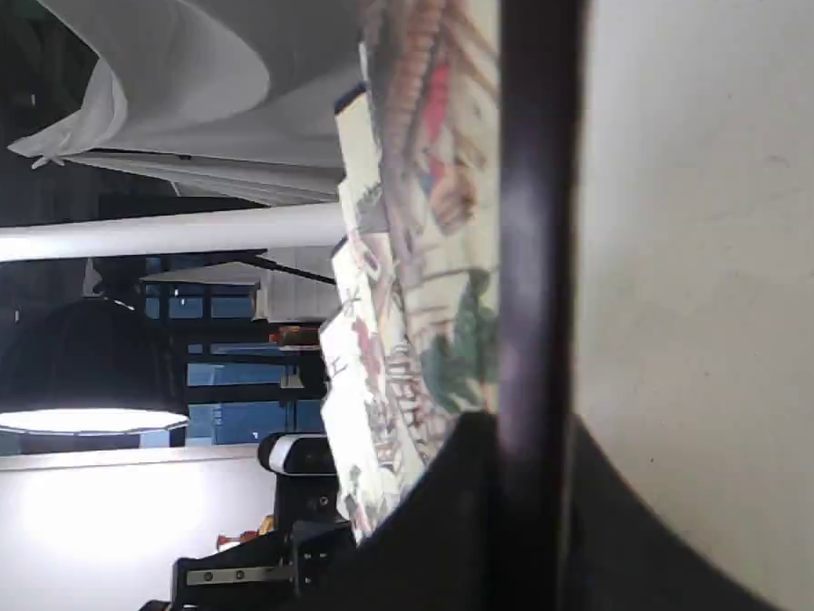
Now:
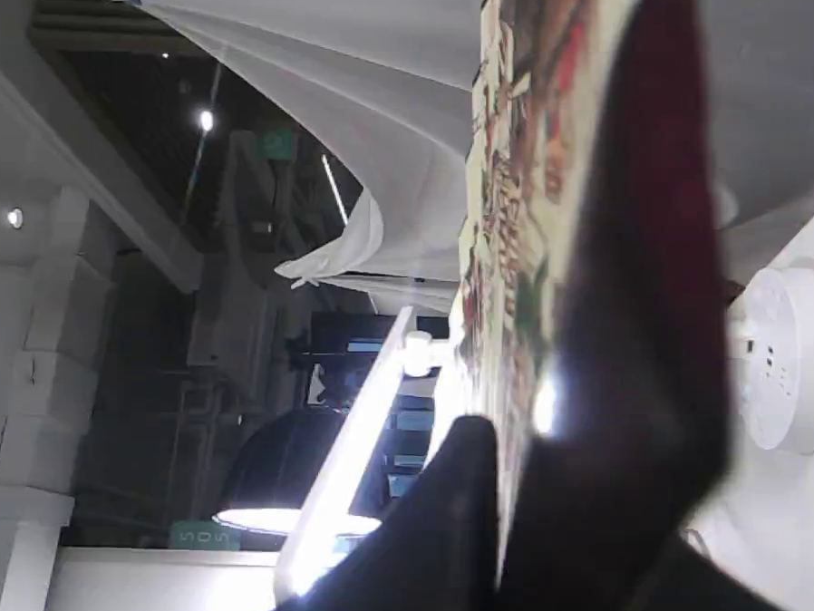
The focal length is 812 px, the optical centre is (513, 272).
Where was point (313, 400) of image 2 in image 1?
[89, 291]
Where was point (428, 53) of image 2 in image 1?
out of view
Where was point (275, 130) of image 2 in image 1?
out of view
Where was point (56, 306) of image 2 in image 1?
out of view
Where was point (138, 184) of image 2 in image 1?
out of view
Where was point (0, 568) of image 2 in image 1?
out of view
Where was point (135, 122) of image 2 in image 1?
out of view
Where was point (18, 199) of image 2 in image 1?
out of view
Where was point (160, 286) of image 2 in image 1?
out of view
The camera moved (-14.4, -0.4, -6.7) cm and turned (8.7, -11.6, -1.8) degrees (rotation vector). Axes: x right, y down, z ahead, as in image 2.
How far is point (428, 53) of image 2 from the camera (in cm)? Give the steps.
In image 1: out of view, so can't triangulate
Depth by eye ≈ 168.5 cm
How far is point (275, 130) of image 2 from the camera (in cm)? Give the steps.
In image 1: out of view, so can't triangulate
Depth by eye ≈ 536.0 cm
